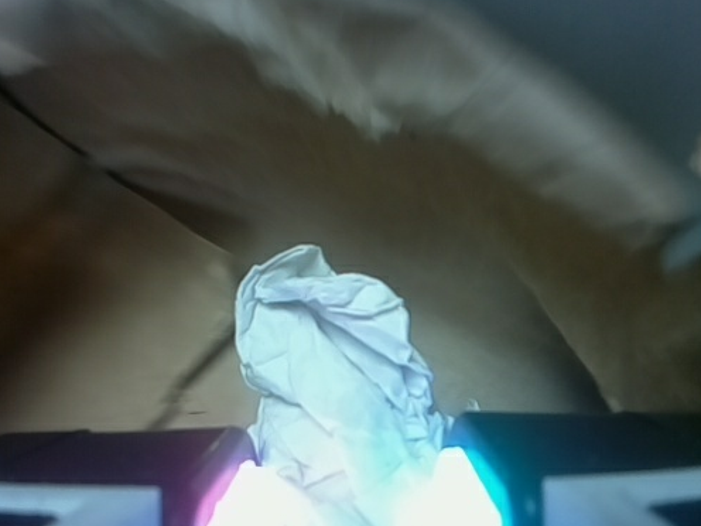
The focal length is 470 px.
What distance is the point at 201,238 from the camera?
0.183 meters

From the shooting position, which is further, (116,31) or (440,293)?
(440,293)

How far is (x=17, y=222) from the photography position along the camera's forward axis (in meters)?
0.176

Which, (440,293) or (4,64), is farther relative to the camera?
(440,293)

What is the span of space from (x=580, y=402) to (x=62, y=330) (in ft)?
0.629

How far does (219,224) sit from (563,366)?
136 millimetres

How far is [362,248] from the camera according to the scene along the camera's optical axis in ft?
0.553

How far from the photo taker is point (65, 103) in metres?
0.144

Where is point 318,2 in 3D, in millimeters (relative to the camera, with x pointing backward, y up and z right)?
(-84, 47, -6)

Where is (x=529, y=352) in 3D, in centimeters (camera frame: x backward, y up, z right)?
(-14.9, -2.9, 5.8)

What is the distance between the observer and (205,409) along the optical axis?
0.526ft

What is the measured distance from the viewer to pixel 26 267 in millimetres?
187

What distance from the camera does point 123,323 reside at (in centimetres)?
17.6

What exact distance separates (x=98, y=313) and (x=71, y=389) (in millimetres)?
31

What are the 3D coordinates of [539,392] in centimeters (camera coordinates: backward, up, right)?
(-14.5, -4.1, 6.0)

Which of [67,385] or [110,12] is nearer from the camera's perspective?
[110,12]

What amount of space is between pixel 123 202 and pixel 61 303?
49mm

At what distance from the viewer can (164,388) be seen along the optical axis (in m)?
0.164

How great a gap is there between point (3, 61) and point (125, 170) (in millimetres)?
92

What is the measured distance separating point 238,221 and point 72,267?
0.245ft

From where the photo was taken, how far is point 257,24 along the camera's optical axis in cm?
8.7
